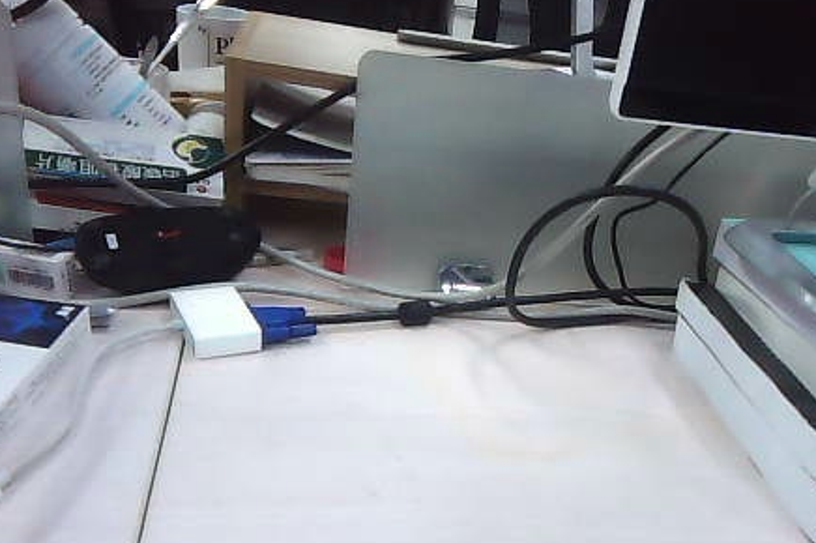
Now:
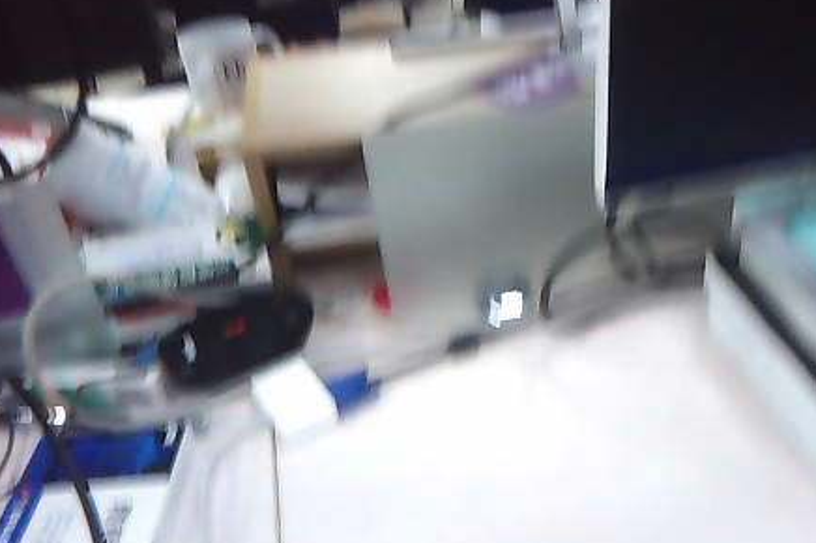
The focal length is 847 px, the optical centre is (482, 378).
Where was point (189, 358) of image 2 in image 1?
[108, 246]
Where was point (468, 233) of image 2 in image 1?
[445, 198]
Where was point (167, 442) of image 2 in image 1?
[60, 312]
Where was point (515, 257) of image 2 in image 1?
[482, 245]
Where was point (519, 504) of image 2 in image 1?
[447, 459]
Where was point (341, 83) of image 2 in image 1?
[343, 41]
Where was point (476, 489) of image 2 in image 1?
[402, 437]
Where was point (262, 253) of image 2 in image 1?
[219, 175]
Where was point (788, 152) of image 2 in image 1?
[808, 126]
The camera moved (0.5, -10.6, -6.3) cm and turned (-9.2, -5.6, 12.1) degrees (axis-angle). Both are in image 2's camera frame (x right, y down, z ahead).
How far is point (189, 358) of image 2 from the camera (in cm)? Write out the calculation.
Same point in image 1: (108, 246)
Lens distortion: small
Corrected for the turn = (108, 246) rotated by (9.2, 5.6, -12.1) degrees = (160, 185)
Disparity in y = 185 - 358 = -173 px
Pixels from centre = 185 - 378 = -193 px
Depth = (focal length × move down - pixels from centre × move ahead) / disparity = (847 × (-10.6) - (-193) × (-6.3)) / (-173) = (-8978.2 - 1215.9) / (-173) = -10194.1 / (-173) = 58.9 cm
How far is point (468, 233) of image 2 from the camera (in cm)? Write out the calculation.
Same point in image 1: (445, 198)
Lens distortion: small
Corrected for the turn = (445, 198) rotated by (9.2, 5.6, -12.1) degrees = (474, 55)
Disparity in y = 55 - 233 = -178 px
Pixels from centre = 55 - 378 = -323 px
Depth = (focal length × move down - pixels from centre × move ahead) / disparity = (847 × (-10.6) - (-323) × (-6.3)) / (-178) = (-8978.2 - 2034.9) / (-178) = -11013.1 / (-178) = 61.9 cm
